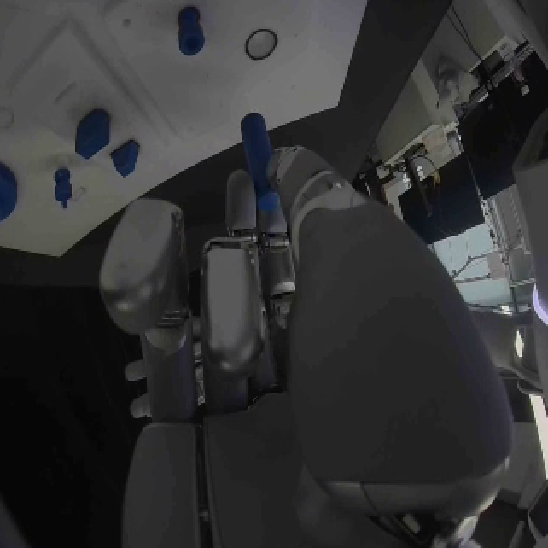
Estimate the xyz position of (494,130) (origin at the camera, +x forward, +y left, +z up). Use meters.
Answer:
(0.615, -0.958, 0.510)

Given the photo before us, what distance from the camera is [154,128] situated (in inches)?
5.88

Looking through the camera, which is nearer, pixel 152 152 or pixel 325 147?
pixel 152 152

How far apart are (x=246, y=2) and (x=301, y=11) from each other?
0.122ft

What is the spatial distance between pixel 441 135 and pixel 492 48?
542mm

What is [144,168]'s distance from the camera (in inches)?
7.18

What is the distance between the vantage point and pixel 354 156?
0.373 meters

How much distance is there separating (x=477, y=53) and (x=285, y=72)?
96.7 cm

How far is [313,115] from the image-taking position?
22.2 cm

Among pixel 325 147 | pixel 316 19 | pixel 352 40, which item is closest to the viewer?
pixel 316 19

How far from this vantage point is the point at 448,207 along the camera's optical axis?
1.023 meters

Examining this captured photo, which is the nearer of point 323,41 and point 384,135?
point 323,41

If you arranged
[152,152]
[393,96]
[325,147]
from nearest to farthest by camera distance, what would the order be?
[152,152]
[393,96]
[325,147]

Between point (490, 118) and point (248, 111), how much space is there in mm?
1155

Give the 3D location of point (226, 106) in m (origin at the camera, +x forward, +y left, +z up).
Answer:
(0.162, 0.042, 0.104)

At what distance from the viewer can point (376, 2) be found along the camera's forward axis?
10.7 cm

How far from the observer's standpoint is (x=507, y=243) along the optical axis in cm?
182.3

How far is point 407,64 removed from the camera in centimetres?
17.9

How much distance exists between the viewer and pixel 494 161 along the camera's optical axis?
0.664 meters

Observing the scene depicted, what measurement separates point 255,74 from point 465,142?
4.099 feet

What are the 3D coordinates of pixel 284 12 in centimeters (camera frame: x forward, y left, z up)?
(10.2, 0.1, 12.5)

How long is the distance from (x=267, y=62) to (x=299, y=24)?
0.032 meters

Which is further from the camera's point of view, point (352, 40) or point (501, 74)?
point (501, 74)
